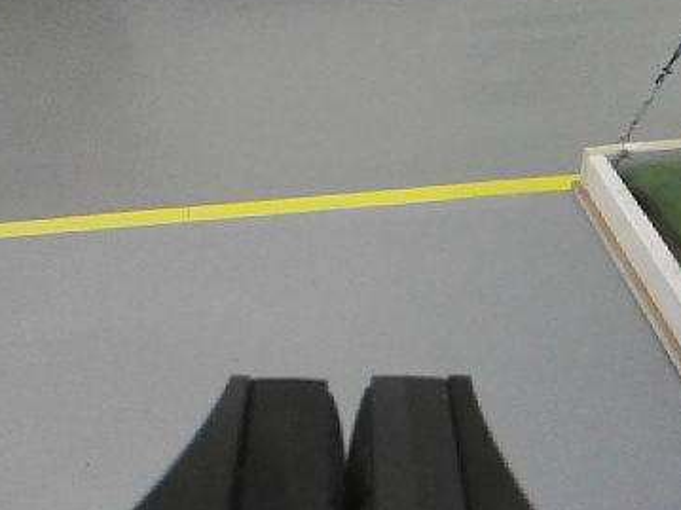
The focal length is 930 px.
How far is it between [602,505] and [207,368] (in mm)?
607

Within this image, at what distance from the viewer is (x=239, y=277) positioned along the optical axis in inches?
64.51

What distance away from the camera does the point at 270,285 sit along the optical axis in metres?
1.61

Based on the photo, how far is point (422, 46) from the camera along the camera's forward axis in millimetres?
2417

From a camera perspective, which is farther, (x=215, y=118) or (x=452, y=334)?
(x=215, y=118)

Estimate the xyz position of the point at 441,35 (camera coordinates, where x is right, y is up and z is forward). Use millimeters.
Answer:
(268, 589, 2469)

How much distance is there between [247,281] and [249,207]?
23.9 centimetres

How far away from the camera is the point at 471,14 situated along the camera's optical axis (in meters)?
2.57

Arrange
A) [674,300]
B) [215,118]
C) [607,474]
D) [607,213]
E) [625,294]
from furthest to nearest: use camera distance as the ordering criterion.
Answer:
[215,118]
[607,213]
[625,294]
[674,300]
[607,474]

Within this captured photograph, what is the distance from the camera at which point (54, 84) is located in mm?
2352

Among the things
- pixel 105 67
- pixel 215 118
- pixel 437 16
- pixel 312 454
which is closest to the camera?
pixel 312 454

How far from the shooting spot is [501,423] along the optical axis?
1307mm

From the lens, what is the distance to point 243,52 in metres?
2.44

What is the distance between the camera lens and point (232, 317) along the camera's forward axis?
1.55 meters

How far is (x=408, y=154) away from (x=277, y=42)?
71.9 cm

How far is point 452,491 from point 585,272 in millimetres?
1534

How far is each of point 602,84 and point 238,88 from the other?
87.1 cm

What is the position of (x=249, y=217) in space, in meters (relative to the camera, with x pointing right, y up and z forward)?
(-0.175, 0.073, 1.793)

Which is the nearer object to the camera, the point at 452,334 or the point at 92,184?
the point at 452,334

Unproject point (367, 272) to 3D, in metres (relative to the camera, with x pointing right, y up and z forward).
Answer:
(0.046, -0.030, 1.627)

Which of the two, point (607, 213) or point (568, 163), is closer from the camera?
point (607, 213)

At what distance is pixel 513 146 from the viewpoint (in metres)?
1.96

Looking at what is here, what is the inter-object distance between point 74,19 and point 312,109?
3.167 ft
